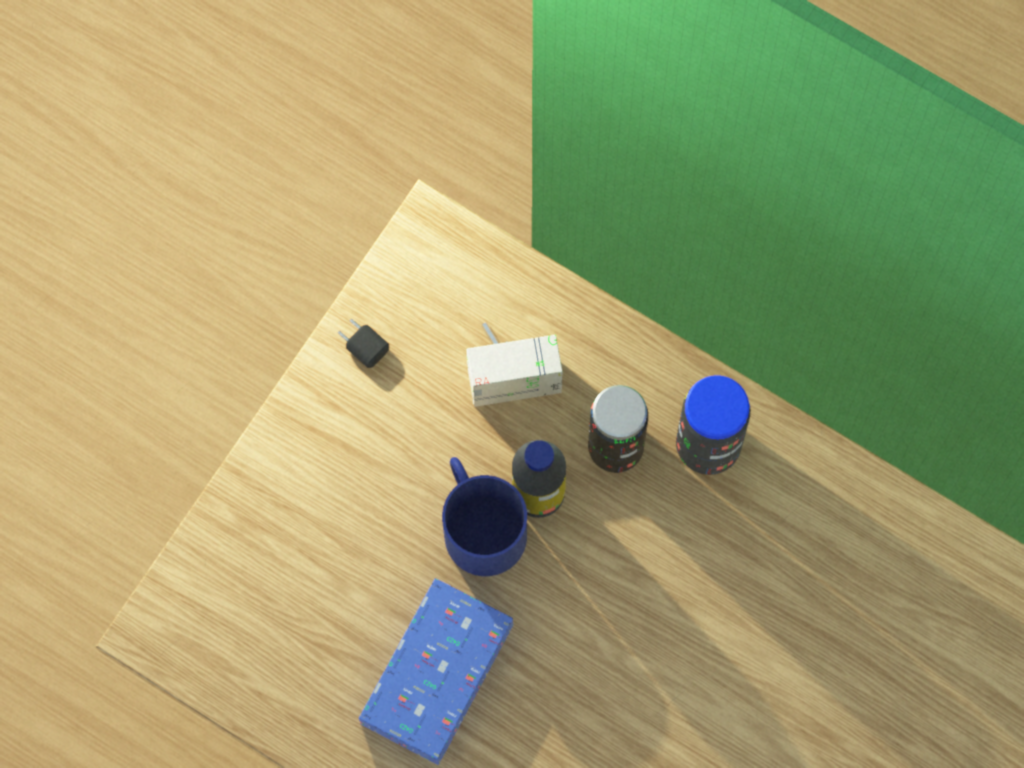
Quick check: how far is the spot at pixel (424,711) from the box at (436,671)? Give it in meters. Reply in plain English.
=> roughly 0.04 metres
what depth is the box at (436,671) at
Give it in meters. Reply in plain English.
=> Roughly 2.93 metres from the viewpoint.
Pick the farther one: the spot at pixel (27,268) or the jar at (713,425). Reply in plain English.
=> The spot at pixel (27,268) sits farther back.
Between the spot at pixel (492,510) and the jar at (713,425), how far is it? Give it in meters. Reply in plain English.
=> That's roughly 0.28 metres.
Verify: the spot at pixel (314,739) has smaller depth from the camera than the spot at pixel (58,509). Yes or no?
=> yes
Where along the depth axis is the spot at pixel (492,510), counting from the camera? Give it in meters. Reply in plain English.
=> About 3.02 metres from the camera.
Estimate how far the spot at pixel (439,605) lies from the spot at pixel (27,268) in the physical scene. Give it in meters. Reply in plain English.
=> They're about 1.33 metres apart.
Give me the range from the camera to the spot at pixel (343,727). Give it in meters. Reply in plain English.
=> 2.96 metres or so.
